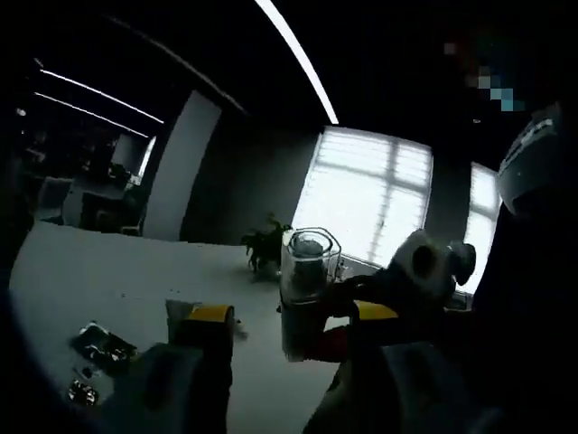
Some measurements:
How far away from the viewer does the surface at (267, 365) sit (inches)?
approx. 15.3 in
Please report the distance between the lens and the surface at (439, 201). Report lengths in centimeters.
approx. 194.3 cm
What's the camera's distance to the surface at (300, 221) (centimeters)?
approx. 280.5 cm
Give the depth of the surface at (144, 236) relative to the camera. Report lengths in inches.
approx. 88.2 in
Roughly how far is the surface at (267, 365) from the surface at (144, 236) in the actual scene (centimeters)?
approx. 286.8 cm
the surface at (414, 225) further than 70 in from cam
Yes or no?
yes
